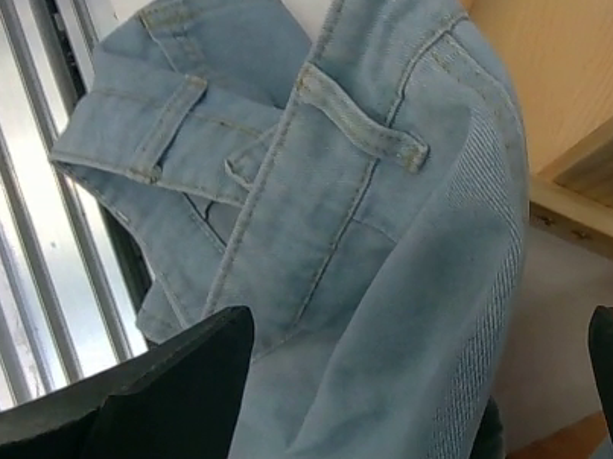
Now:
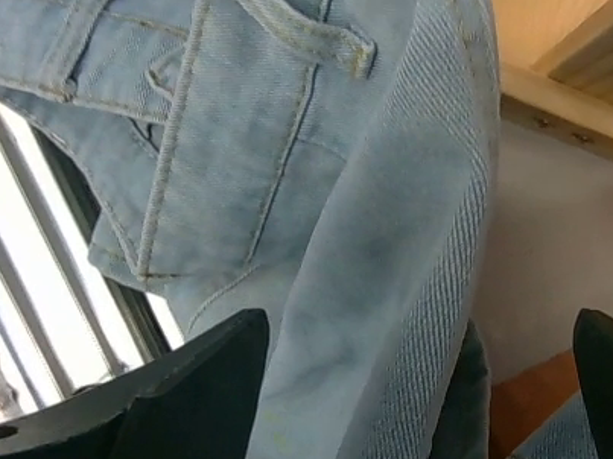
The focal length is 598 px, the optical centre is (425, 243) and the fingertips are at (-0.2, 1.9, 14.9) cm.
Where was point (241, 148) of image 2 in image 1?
[305, 225]
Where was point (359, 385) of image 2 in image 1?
[389, 437]
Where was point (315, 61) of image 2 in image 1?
[377, 157]
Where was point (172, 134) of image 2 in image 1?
[248, 211]
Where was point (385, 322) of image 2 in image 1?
[421, 374]
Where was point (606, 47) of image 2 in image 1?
[602, 159]
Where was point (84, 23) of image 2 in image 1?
[174, 121]
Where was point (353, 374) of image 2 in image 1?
[382, 429]
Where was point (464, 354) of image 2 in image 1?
[488, 408]
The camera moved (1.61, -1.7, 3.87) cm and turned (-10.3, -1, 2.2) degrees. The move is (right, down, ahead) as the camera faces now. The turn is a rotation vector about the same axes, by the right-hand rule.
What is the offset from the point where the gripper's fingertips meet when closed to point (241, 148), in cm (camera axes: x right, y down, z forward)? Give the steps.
In image 1: (305, 225)
Lens distortion: small
Without the rotation = (305, 225) rotated by (10.3, 1, -2.2) degrees = (311, 120)
Disparity in x = 311 - 241 = 70 px
Pixels from centre = 311 - 425 = -114 px
Depth = (focal length × move right - pixels from centre × move ahead) / disparity = (598 × 1.61 - (-114) × 3.87) / 70 = (962.78 - (-441.18)) / 70 = 1403.96 / 70 = 20.1 cm
Right of the camera = (x - centre x) × depth / focal length = (241 - 425) × 20.1 / 598 = -6.2 cm
Down from the camera = (y - centre y) × depth / focal length = (148 - 243) × 20.1 / 598 = -3.2 cm
From the fingertips = (right, down, depth) - fingertips = (-6.2, -3.2, 20.1) - (-0.2, 1.9, 14.9) = (-6.0, -5.1, 5.2) cm
Between the fingers? no
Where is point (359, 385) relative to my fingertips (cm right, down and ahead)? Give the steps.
In image 1: (389, 437)
Lens distortion: small
Without the rotation = (389, 437) rotated by (10.3, 1, -2.2) degrees = (406, 324)
Disparity in y = 324 - 385 = -61 px
Pixels from centre = 324 - 243 = 81 px
Depth = (focal length × move down - pixels from centre × move ahead) / disparity = (598 × (-1.7) - 81 × 3.87) / (-61) = (-1016.6 - 313.47) / (-61) = -1330.07 / (-61) = 21.8 cm
Right of the camera = (x - centre x) × depth / focal length = (359 - 425) × 21.8 / 598 = -2.4 cm
Down from the camera = (y - centre y) × depth / focal length = (385 - 243) × 21.8 / 598 = 5.2 cm
From the fingertips = (right, down, depth) - fingertips = (-2.4, 5.2, 21.8) - (-0.2, 1.9, 14.9) = (-2.2, 3.3, 6.9) cm
Between the fingers? no
